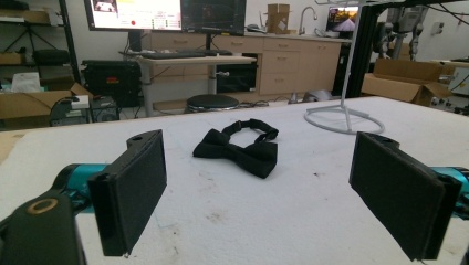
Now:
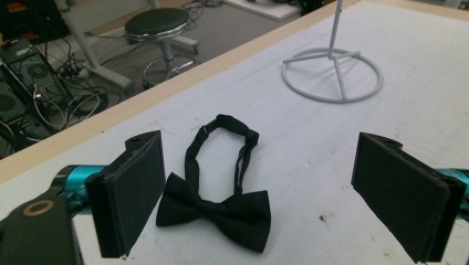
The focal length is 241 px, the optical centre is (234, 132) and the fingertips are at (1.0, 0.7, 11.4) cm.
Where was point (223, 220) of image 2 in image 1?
[242, 154]
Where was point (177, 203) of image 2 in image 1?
[210, 144]
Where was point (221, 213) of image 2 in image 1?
[241, 150]
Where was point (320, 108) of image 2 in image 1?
[329, 133]
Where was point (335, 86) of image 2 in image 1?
[345, 126]
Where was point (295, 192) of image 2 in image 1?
[299, 161]
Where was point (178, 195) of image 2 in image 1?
[212, 141]
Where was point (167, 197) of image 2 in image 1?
[203, 142]
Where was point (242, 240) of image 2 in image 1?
[252, 167]
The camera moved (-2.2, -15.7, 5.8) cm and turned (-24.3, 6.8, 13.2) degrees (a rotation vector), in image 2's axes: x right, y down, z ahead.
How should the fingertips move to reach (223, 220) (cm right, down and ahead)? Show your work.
Same point in image 1: (242, 154)
Lens distortion: small
With the camera's turn undone = (242, 154) rotated by (24.3, -6.8, -13.2) degrees = (206, 50)
Disparity in y = 50 - 220 = -170 px
Pixels from centre = 50 - 132 = -82 px
Depth = (focal length × move down - pixels from centre × move ahead) / disparity = (241 × (-15.7) - (-82) × 5.8) / (-170) = (-3783.7 - (-475.6)) / (-170) = -3308.1 / (-170) = 19.5 cm
Right of the camera = (x - centre x) × depth / focal length = (223 - 234) × 19.5 / 241 = -0.9 cm
Down from the camera = (y - centre y) × depth / focal length = (220 - 132) × 19.5 / 241 = 7.1 cm
From the fingertips = (right, down, depth) - fingertips = (-0.9, 7.1, 19.5) - (1.0, 0.7, 11.4) = (-1.9, 6.4, 8.1) cm
If I closed now, would that point be between the fingertips? no
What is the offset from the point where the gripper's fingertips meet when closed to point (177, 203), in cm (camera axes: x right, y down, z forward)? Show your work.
Same point in image 1: (210, 144)
Lens distortion: small
With the camera's turn undone = (210, 144) rotated by (24.3, -6.8, -13.2) degrees = (169, 47)
Disparity in y = 47 - 203 = -156 px
Pixels from centre = 47 - 132 = -85 px
Depth = (focal length × move down - pixels from centre × move ahead) / disparity = (241 × (-15.7) - (-85) × 5.8) / (-156) = (-3783.7 - (-493)) / (-156) = -3290.7 / (-156) = 21.1 cm
Right of the camera = (x - centre x) × depth / focal length = (177 - 234) × 21.1 / 241 = -5.0 cm
Down from the camera = (y - centre y) × depth / focal length = (203 - 132) × 21.1 / 241 = 6.2 cm
From the fingertips = (right, down, depth) - fingertips = (-5.0, 6.2, 21.1) - (1.0, 0.7, 11.4) = (-6.0, 5.5, 9.7) cm
If I closed now, would that point be between the fingertips? no
